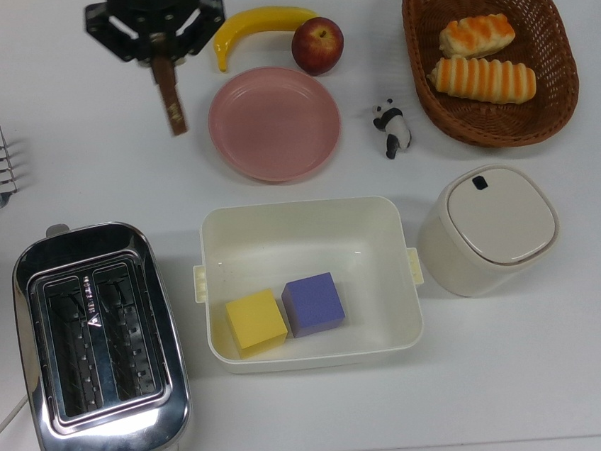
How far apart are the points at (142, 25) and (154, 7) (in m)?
0.04
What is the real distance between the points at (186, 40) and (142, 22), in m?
0.06
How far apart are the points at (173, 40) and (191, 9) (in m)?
0.04
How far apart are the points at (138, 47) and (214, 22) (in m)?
0.08
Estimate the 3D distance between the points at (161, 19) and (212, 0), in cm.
5.0
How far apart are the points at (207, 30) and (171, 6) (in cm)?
4.4
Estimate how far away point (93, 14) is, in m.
0.57
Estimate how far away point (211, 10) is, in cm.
58.1
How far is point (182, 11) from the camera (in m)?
0.57
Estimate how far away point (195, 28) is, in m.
0.61
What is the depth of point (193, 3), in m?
0.56
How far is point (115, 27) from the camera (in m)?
0.60
